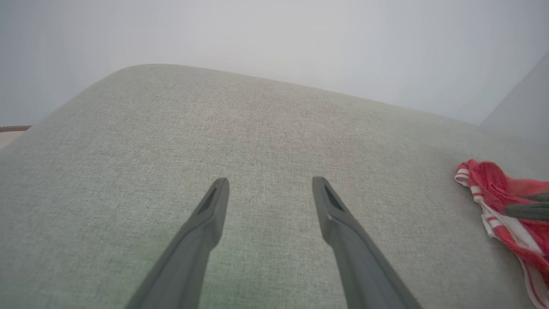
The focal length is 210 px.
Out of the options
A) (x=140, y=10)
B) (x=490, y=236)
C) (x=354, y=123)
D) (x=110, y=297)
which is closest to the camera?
(x=110, y=297)

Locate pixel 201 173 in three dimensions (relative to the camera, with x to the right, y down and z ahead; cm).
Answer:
(-6.4, 2.4, 18.9)

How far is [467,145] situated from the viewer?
27.4cm

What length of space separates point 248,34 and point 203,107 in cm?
32.7

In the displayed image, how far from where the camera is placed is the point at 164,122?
233mm

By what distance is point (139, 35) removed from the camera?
506 mm

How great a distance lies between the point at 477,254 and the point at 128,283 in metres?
0.261

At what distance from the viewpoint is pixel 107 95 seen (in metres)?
0.264

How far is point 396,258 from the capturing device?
0.508 feet

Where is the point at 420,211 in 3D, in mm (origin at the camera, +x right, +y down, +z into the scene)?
(135, 58, 184)

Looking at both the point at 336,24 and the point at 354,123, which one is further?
the point at 336,24

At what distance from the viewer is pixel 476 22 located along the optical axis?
1.518ft

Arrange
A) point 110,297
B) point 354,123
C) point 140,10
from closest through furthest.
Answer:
1. point 110,297
2. point 354,123
3. point 140,10

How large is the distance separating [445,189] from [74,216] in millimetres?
328

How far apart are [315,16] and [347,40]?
0.324 ft

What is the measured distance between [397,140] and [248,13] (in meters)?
0.423

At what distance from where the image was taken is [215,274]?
0.439ft

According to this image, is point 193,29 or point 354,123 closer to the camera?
point 354,123

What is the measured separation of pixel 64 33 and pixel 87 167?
0.562m

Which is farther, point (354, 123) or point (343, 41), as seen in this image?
point (343, 41)

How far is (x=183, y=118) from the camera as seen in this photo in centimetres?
24.3

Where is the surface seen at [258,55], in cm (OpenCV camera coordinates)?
(-3.4, -23.5, 53.2)

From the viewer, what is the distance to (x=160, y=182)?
0.176m
